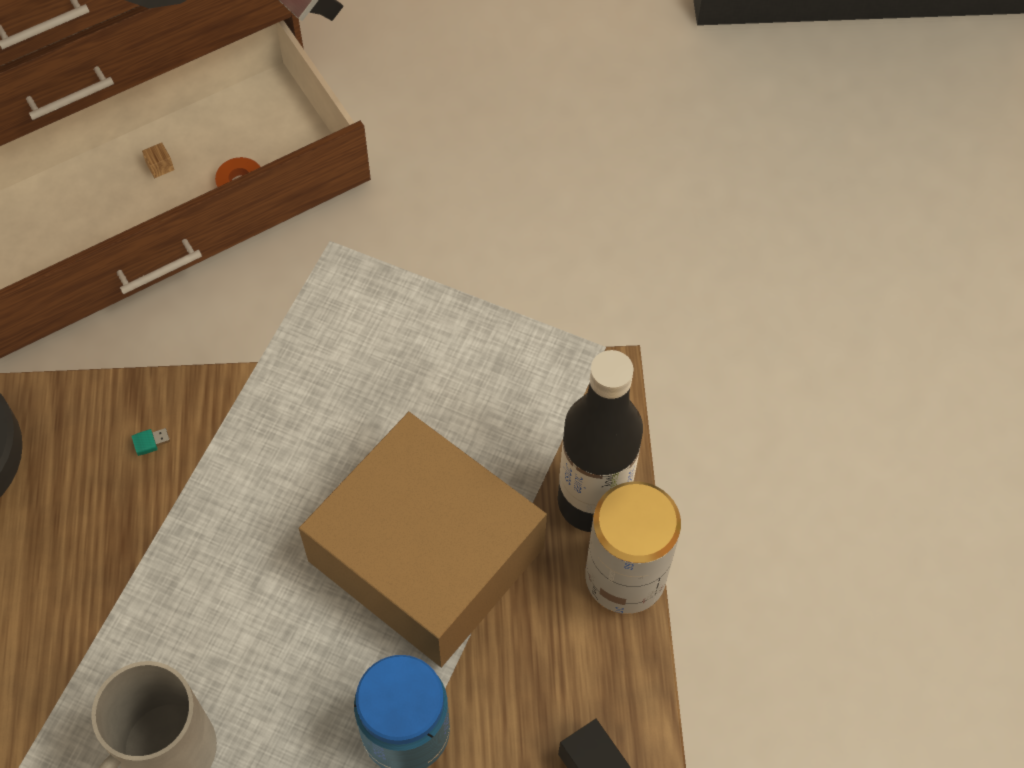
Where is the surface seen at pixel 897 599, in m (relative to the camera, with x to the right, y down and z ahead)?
(0.508, 0.284, 2.021)

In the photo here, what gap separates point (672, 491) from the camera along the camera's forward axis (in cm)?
209.0

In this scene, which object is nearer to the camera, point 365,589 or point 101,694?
point 101,694

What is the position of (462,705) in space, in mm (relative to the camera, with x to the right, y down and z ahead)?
(-39, 253, 1205)

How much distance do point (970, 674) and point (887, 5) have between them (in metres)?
1.088

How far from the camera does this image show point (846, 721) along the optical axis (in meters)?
1.944

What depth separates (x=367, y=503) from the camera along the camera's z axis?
1204 mm

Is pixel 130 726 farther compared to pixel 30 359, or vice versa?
pixel 30 359

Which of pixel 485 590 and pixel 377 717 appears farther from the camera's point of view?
pixel 485 590

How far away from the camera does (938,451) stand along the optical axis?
212.2cm

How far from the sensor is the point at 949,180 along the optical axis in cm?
233.6

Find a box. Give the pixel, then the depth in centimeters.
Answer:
[424, 537], 119.1 centimeters

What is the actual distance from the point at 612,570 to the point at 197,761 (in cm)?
34.1

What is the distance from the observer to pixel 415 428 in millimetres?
1235

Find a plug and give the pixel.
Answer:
(149, 440)

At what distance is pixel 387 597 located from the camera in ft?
3.833

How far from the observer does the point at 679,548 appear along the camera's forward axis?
6.729ft

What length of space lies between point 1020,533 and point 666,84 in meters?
0.878

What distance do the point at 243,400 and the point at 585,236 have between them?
1040 millimetres
